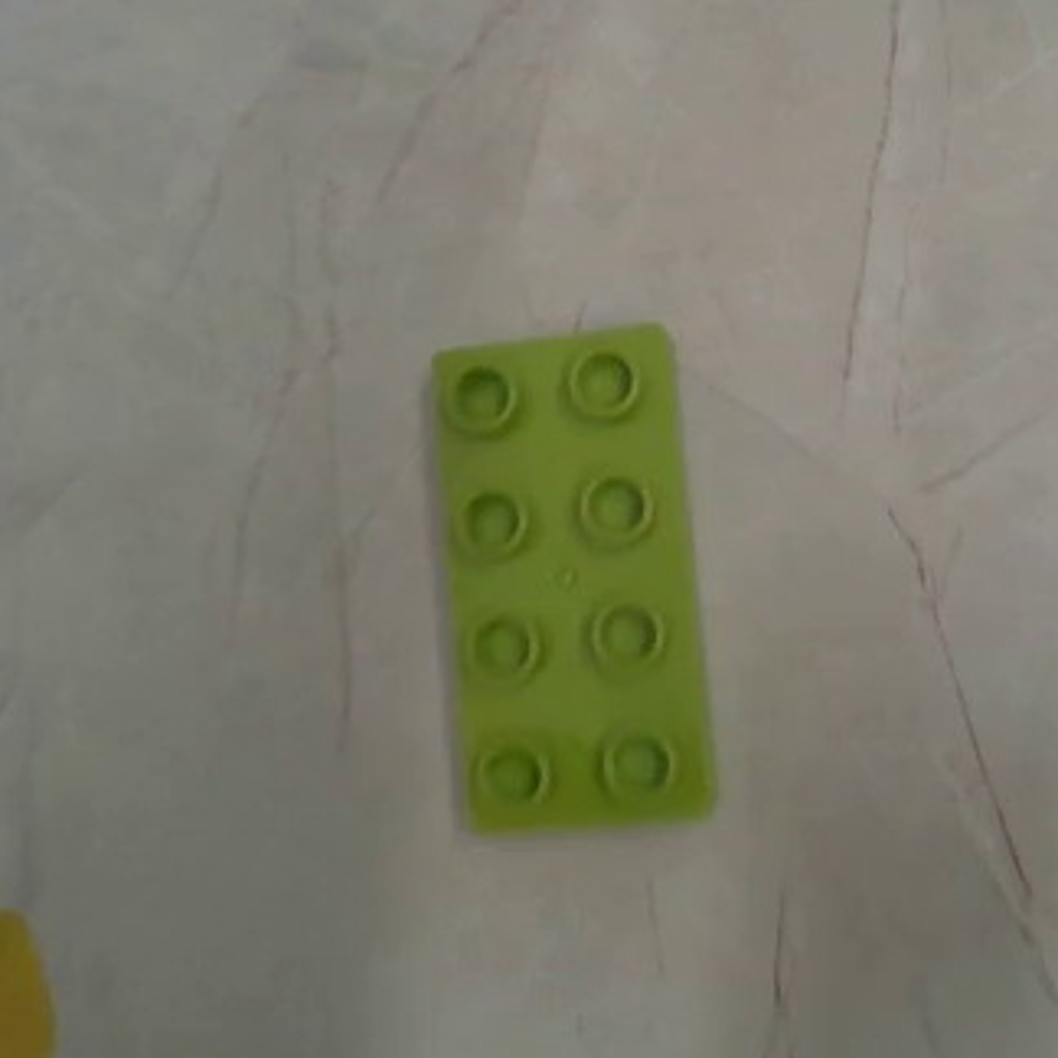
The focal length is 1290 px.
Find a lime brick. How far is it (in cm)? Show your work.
Pixel: (576, 579)
Endpoints: (550, 340), (591, 828)
Size in the image = sqrt((591 - 550)^2 + (828 - 340)^2) = 490 px
Real size: about 6.2 cm
Depth = focal length * real size / size in the image = 1290 * 6.2 / 490 = 16.3 cm
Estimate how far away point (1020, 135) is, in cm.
17.3
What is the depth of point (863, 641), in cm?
16.9
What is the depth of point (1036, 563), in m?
0.167
